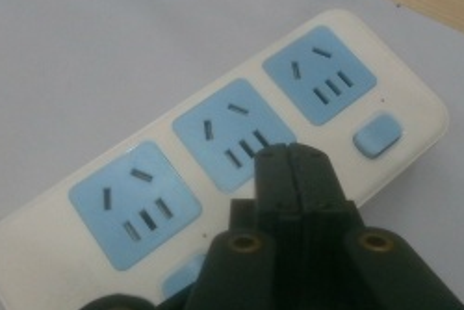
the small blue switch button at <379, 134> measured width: 1.1 cm
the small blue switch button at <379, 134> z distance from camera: 14.9 cm
